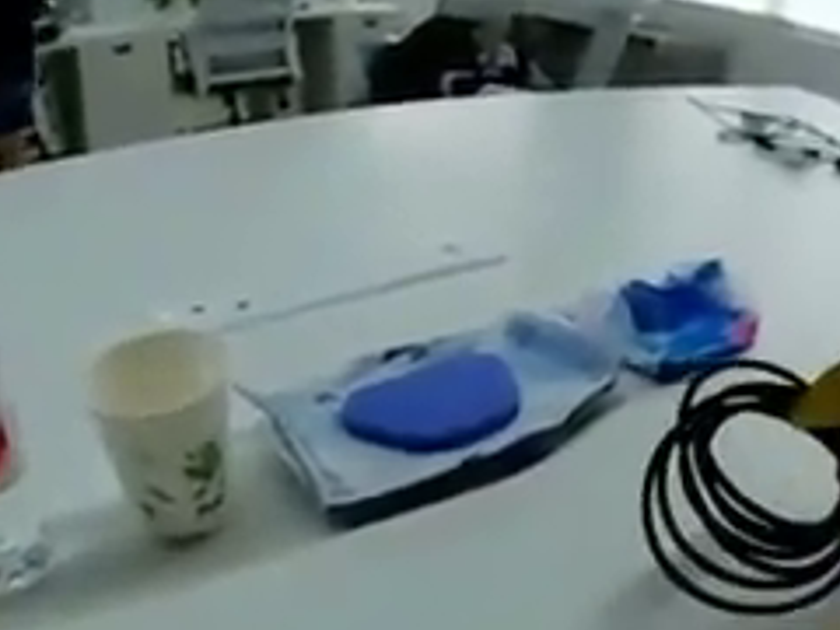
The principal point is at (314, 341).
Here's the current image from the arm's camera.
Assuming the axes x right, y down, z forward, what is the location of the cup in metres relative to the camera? (-0.101, 0.014, 0.349)
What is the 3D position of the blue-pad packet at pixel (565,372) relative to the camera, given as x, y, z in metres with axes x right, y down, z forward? (0.123, 0.011, 0.445)
